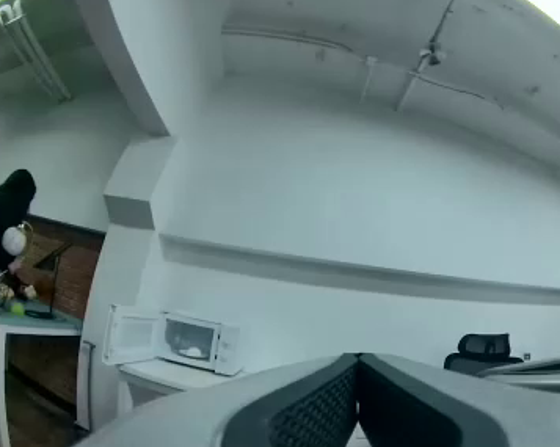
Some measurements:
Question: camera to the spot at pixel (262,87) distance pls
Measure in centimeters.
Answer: 217.0 cm

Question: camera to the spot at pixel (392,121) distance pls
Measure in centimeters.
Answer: 193.7 cm

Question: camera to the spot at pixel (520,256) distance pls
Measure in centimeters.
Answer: 131.0 cm

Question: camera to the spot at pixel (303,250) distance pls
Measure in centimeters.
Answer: 151.0 cm

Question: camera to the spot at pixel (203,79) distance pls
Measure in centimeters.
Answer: 192.8 cm

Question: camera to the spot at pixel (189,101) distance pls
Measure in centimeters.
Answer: 183.9 cm

